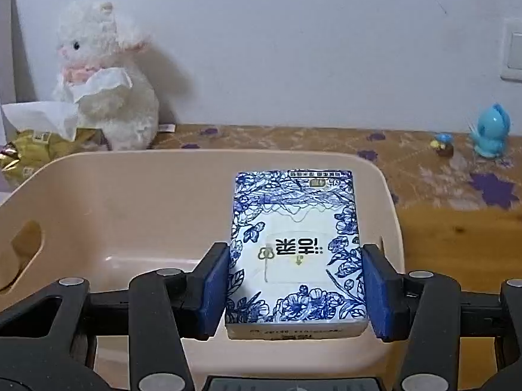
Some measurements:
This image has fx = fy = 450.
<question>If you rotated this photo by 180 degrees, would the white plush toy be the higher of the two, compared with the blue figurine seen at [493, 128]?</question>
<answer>No.</answer>
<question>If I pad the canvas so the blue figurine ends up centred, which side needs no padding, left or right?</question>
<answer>Left.</answer>
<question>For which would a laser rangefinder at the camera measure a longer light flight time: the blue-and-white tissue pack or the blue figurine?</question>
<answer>The blue figurine.</answer>
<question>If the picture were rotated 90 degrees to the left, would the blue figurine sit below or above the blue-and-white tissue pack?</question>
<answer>Above.</answer>
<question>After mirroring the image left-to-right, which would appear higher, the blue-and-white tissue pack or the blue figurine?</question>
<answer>The blue figurine.</answer>
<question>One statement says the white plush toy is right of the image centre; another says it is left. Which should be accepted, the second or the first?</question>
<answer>The second.</answer>
